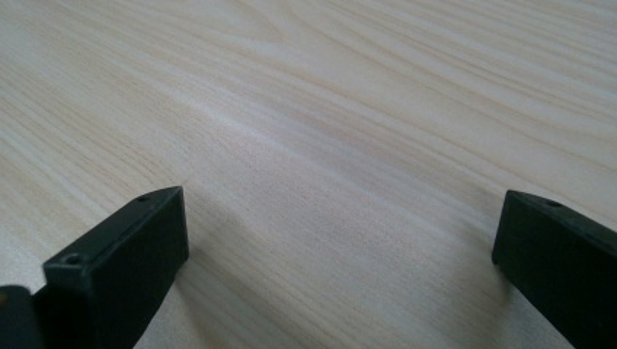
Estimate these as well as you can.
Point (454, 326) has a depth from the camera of 8.8 centimeters.
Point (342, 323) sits 8.9 centimeters from the camera.
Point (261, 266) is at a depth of 9.6 centimeters.
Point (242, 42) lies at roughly 13.8 centimeters from the camera.
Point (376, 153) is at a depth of 11.3 centimeters.
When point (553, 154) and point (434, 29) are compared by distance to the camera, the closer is point (553, 154).
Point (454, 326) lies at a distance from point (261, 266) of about 5.8 centimeters.
